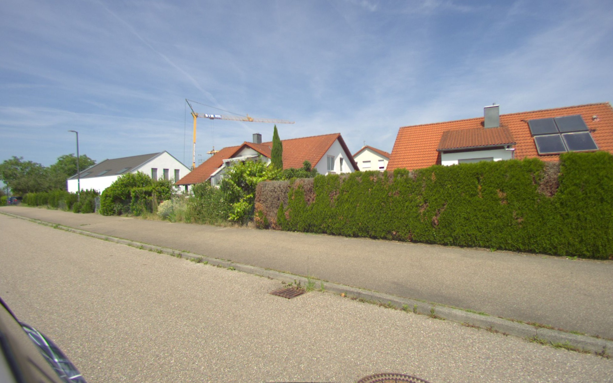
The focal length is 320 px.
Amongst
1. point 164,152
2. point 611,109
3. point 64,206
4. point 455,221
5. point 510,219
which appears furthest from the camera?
point 164,152

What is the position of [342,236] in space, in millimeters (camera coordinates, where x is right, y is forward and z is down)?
(1125, 8847, 1229)

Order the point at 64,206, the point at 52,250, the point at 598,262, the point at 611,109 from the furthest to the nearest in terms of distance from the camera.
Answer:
the point at 64,206
the point at 611,109
the point at 52,250
the point at 598,262

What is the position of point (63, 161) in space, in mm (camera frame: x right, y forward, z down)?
(-42859, 57257, -5029)

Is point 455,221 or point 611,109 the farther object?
point 611,109

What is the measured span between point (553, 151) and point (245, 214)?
16058 millimetres

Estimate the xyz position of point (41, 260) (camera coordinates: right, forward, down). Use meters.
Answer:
(-6.23, 7.62, 1.63)

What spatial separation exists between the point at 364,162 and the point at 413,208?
38.6m

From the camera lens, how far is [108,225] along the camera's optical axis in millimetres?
15039

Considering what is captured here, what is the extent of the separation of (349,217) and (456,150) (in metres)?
11.2

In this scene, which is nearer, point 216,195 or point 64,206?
point 216,195

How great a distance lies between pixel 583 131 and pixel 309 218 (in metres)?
16.9

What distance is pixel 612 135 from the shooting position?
1615 cm

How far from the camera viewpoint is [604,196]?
5.37 meters

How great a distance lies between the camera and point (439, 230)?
7.15 meters

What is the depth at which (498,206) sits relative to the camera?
21.1 ft

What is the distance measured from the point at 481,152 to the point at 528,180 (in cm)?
1160

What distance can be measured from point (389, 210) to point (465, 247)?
1.86m

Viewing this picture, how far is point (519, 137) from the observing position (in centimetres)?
1855

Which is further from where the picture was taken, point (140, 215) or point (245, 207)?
point (140, 215)

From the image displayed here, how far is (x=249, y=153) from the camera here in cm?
2734

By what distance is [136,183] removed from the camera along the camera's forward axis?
19.9 metres

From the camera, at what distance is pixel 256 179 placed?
11.9 m
